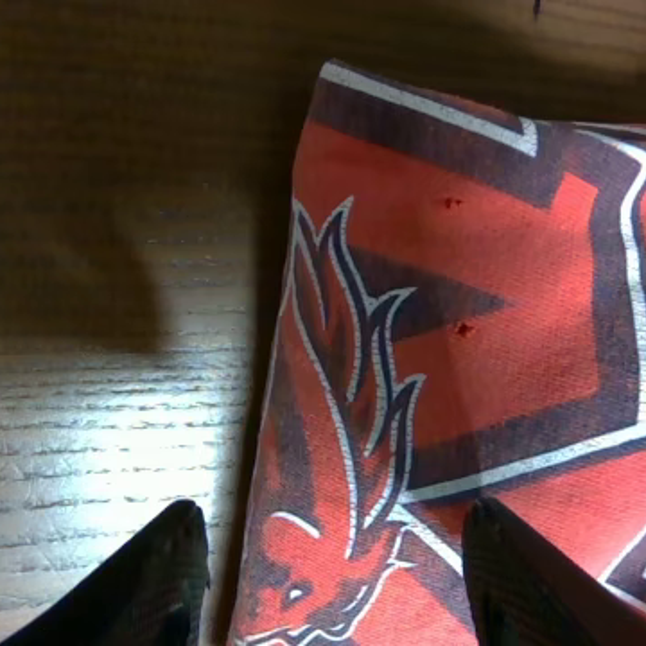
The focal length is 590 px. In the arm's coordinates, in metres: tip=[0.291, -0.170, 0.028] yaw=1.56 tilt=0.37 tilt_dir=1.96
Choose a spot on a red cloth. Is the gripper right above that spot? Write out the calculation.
Red cloth: pixel (593, 320)
Where the gripper would land: (310, 491)
Gap right in the picture: about 0.047 m
Gap up in the picture: about 0.032 m
Picture right, in the arm's axes = (cos(yaw), sin(yaw)) = (cos(1.56), sin(1.56)) = (0.011, 1.000)
Picture up, in the arm's axes = (-sin(yaw), cos(yaw)) = (-1.000, 0.011)
Move = gap right * picture right + gap up * picture up = 0.047 * (0.011, 1.000) + 0.032 * (-1.000, 0.011) = (-0.031, 0.047) m
Target = tip + move = (0.291, -0.170) + (-0.031, 0.047) = (0.260, -0.123) m
Distance to move = sqrt((-0.031)^2 + 0.047^2) = 0.056 m
Lined up (within 0.02 m)? 0.056 >= 0.02, so no
